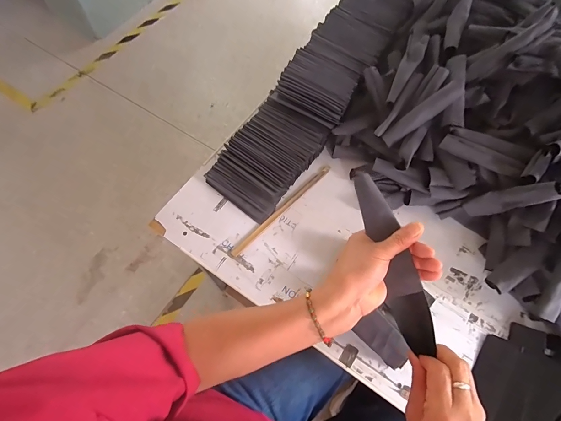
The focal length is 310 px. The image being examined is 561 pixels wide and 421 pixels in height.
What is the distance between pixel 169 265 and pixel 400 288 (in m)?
1.214

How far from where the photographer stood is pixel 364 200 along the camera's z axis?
382mm

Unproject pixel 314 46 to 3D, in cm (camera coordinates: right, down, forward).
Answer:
(7.6, -36.8, 69.4)

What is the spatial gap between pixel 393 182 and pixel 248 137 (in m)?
0.303

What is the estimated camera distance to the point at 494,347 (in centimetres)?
51.3

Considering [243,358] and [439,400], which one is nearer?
[439,400]

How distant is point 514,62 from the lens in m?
0.532

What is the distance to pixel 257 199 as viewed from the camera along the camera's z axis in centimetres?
60.4

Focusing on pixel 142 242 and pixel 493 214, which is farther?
pixel 142 242

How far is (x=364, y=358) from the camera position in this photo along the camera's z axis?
1.667ft

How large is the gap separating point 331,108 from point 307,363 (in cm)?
49.1

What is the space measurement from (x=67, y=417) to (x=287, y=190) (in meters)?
0.483

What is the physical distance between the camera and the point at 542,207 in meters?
0.498

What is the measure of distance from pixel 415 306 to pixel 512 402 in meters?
0.296

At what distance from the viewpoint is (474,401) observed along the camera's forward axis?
0.985 feet

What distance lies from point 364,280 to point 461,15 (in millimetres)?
626

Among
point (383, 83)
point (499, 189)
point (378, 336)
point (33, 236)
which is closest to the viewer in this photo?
point (378, 336)

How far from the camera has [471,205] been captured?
568mm

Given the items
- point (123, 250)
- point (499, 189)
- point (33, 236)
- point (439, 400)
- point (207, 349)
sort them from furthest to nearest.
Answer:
point (33, 236) → point (123, 250) → point (499, 189) → point (207, 349) → point (439, 400)

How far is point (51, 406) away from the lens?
0.200 metres

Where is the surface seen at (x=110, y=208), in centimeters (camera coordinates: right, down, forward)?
(-86.8, -0.8, 158.1)

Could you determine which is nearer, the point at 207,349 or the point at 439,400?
the point at 439,400

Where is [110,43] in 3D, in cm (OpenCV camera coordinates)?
(-111.7, -109.9, 203.0)
